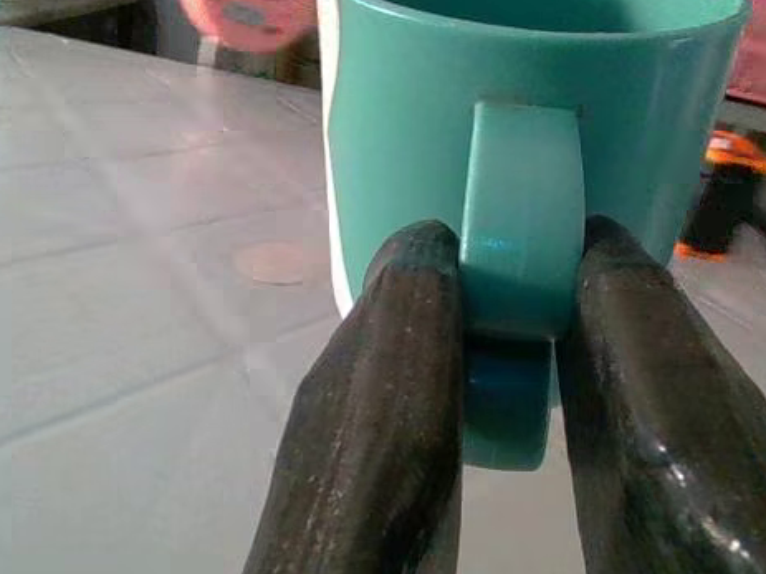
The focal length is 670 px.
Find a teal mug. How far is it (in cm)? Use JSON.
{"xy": [525, 86], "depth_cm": 9.6}
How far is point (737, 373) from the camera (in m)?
0.063
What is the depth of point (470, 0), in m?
0.179
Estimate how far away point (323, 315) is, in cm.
33.0
